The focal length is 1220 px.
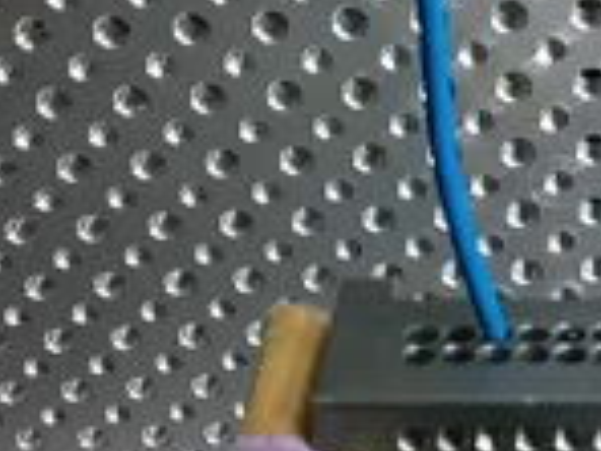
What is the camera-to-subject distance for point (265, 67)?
1.040ft

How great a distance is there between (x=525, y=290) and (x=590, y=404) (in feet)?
0.779

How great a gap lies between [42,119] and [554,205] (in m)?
0.137

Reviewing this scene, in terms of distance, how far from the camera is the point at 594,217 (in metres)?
0.328

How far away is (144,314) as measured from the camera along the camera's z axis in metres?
0.372

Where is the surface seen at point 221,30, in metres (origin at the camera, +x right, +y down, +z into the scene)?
(-0.020, -0.049, 0.313)

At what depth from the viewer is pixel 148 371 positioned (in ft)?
1.261

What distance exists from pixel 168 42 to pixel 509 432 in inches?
8.68

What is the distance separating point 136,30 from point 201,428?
13.7 centimetres

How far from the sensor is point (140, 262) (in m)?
0.362

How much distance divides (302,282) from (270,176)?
0.037m

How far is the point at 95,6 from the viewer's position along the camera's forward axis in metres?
0.315

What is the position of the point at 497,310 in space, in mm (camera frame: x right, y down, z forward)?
(19, 8, 120)

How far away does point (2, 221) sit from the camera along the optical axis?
1.180 feet

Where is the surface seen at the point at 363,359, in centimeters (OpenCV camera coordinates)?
(0.6, 1.3, 12.0)

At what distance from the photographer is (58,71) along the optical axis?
0.328 meters

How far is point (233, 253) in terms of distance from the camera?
353mm
